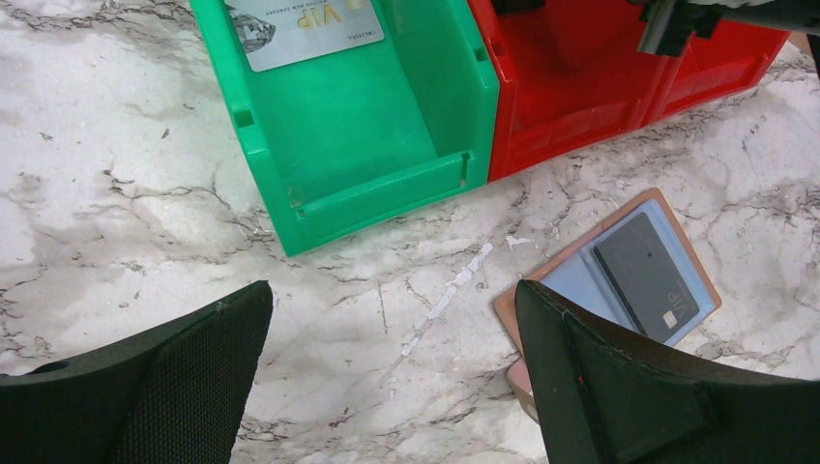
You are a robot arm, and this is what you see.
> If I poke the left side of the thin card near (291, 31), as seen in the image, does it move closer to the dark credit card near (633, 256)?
yes
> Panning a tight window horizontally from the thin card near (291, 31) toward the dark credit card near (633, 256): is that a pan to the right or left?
right
